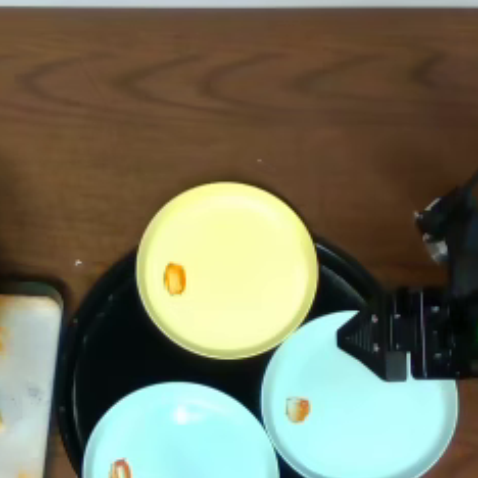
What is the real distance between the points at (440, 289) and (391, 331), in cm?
4.4
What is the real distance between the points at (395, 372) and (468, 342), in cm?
5.4
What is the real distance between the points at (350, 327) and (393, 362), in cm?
6.7
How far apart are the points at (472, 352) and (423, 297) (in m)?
0.05
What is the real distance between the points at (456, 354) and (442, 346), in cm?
1.3
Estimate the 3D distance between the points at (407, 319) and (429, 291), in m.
0.03
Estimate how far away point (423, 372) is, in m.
0.64
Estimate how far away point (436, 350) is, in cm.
63.9
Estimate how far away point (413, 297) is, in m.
0.64
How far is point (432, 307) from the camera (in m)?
0.64
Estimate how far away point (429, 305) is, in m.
0.64
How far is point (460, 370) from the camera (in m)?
0.65
